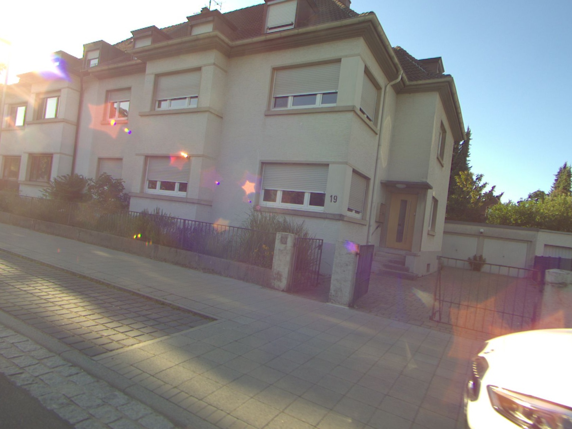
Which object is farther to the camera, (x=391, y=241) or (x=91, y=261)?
(x=391, y=241)

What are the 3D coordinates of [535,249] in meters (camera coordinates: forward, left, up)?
(20.21, -14.27, -1.92)

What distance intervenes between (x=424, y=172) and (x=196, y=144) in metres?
8.29

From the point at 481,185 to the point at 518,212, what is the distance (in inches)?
299

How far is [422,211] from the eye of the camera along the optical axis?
42.7 feet

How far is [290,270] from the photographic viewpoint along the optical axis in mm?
7388

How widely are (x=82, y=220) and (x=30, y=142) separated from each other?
28.9ft

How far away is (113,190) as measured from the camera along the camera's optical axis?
13.6 m

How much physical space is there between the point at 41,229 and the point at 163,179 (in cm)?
455

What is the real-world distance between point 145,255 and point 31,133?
44.2ft

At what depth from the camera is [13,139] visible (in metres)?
20.6

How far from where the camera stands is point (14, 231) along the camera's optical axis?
12248 mm

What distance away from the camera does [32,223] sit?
12.8 metres

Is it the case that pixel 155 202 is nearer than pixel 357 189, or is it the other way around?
pixel 357 189

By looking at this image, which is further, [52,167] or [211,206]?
[52,167]

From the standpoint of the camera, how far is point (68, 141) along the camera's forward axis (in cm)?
1689

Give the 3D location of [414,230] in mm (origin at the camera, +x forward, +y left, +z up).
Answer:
(13095, -4774, -559)

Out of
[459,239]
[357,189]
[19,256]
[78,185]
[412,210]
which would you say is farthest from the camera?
[459,239]

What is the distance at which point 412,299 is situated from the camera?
8.60 meters

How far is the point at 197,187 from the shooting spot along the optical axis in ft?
39.3

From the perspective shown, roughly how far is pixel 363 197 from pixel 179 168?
21.6 ft

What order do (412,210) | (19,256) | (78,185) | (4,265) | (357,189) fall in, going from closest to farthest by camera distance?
(4,265), (19,256), (357,189), (412,210), (78,185)

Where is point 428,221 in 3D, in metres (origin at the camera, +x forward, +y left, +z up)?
(14.09, -5.69, -0.26)
